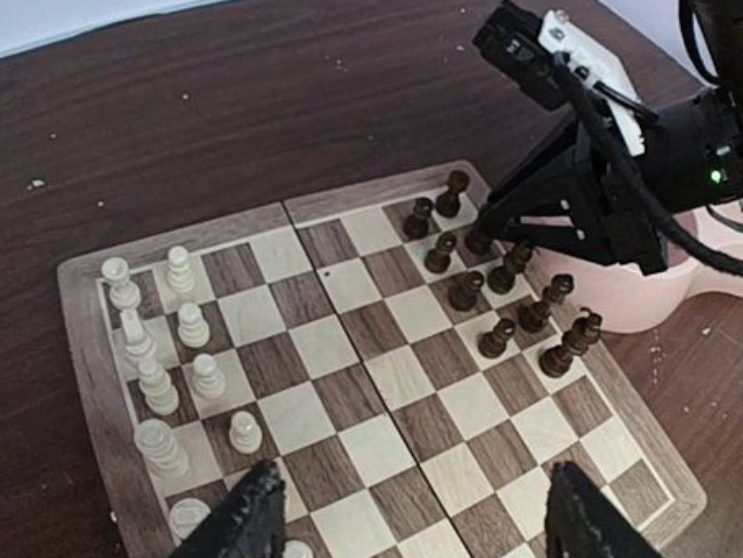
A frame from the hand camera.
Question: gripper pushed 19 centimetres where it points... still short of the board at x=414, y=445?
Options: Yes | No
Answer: No

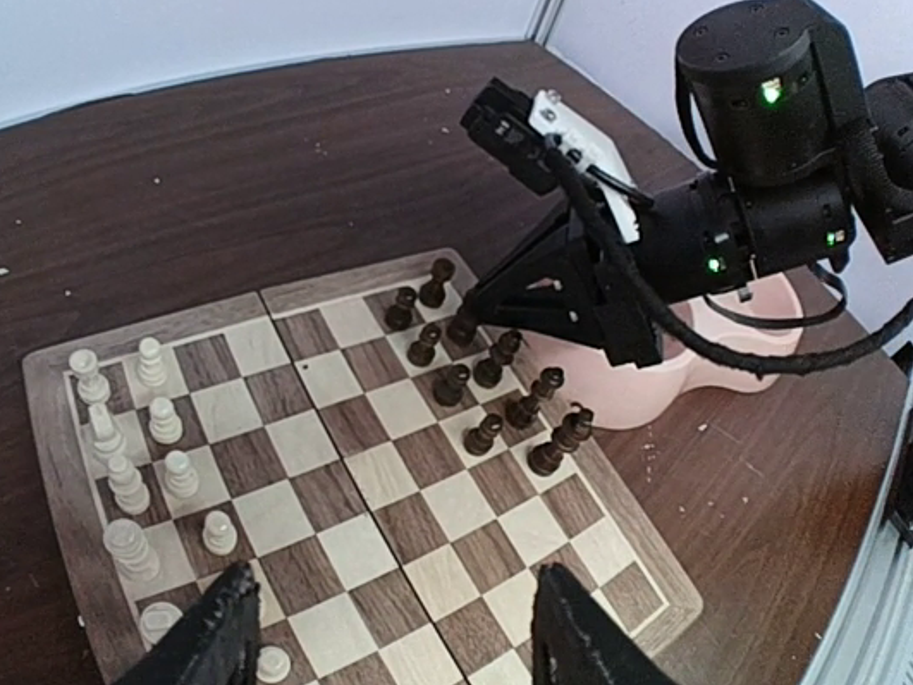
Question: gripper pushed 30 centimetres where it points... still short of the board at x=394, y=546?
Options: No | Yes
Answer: No

